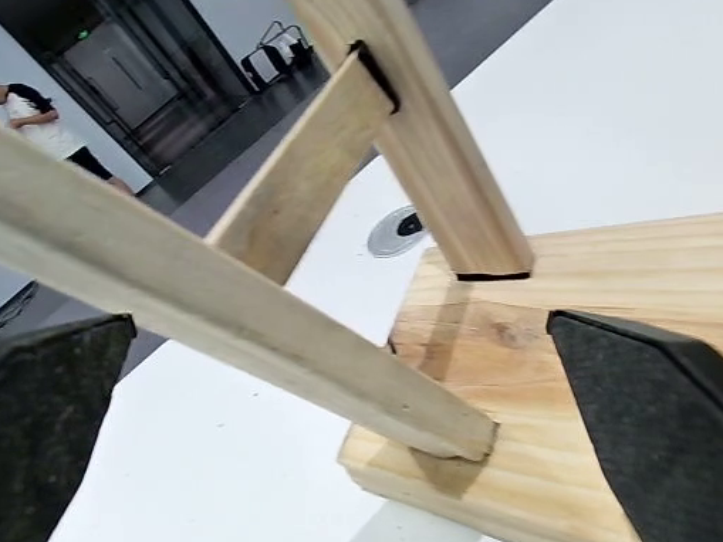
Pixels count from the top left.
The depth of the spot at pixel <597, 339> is 8 cm.
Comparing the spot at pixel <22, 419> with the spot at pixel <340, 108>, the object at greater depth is the spot at pixel <340, 108>.
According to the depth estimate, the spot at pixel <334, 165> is 16 cm from the camera.
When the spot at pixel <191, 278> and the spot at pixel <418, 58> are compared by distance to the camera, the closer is the spot at pixel <191, 278>.
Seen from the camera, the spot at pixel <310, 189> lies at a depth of 15 cm.
